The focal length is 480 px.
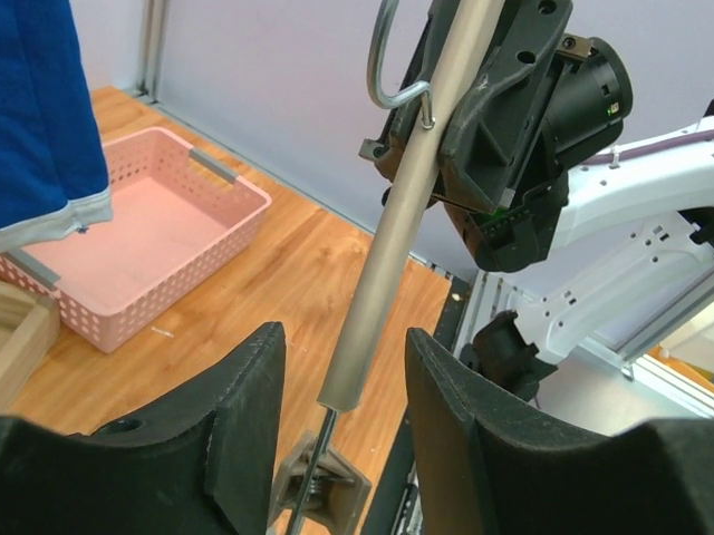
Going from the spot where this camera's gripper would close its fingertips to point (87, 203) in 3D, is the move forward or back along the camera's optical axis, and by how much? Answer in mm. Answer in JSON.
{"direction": "forward", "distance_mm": 92}

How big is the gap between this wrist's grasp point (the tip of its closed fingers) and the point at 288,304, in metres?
0.509

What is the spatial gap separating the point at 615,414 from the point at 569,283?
1.141ft

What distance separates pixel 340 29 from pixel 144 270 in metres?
0.479

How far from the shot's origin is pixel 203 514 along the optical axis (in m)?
0.066

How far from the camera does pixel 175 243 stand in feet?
2.118

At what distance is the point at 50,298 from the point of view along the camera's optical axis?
1.493 ft

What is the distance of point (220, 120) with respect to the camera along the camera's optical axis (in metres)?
0.924

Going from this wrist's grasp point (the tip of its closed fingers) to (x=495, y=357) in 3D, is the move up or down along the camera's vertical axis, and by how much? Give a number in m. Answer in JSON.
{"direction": "down", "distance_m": 0.082}

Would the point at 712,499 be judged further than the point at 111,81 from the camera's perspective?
No

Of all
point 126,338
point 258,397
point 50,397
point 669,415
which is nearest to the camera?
point 258,397

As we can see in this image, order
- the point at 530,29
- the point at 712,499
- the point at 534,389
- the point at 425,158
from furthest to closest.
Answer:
1. the point at 534,389
2. the point at 530,29
3. the point at 425,158
4. the point at 712,499

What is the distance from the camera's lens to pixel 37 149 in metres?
0.209

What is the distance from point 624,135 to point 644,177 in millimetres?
379

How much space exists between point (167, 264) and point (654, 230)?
55.1cm

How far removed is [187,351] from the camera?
0.540 m

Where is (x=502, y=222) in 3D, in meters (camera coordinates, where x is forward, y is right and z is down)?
(0.337, 0.101, -0.031)

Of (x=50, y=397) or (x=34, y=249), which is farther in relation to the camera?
(x=34, y=249)

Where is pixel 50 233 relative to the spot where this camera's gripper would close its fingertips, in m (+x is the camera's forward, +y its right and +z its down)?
(0.089, -0.151, -0.037)

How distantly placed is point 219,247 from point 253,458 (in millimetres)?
513

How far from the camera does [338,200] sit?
0.925 m

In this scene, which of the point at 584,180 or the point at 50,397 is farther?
the point at 50,397

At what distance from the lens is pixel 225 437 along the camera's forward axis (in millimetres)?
76

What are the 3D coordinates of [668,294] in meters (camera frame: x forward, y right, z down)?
(0.787, 0.506, 0.045)

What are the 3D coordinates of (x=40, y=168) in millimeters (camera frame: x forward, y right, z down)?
(215, -145, -45)

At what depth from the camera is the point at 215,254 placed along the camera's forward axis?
592 mm

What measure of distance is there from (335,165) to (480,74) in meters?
0.714
